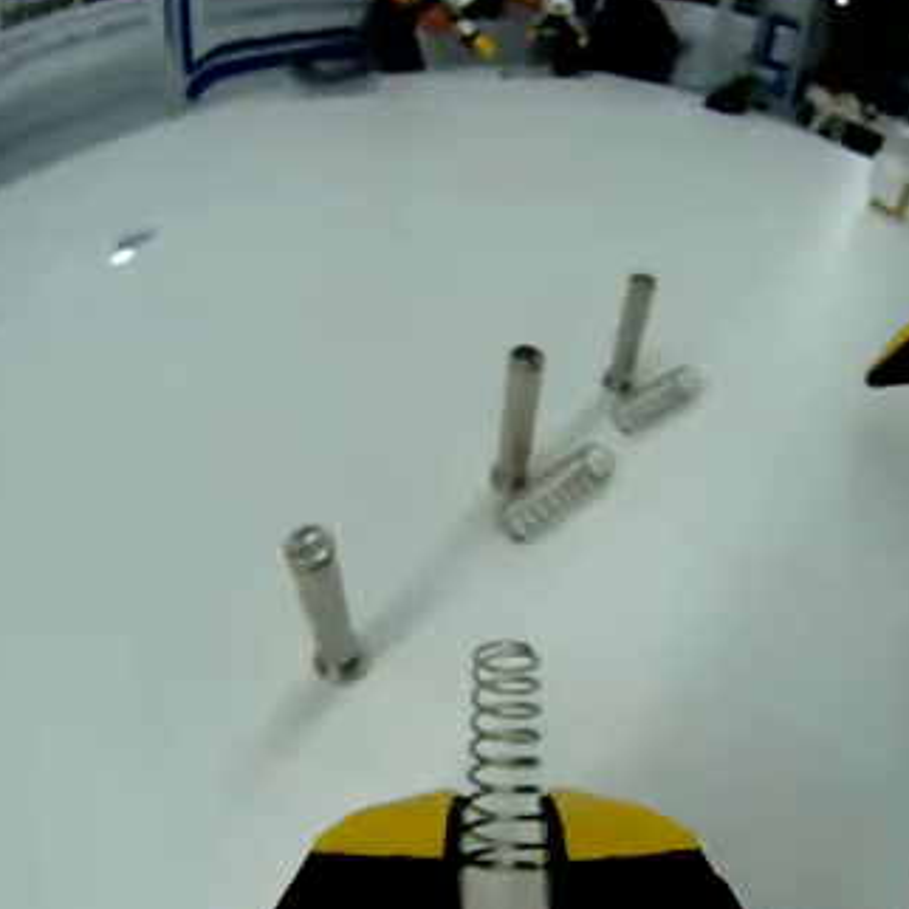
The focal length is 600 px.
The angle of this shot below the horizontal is 43 degrees.
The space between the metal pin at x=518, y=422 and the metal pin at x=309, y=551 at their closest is 8.2 cm.
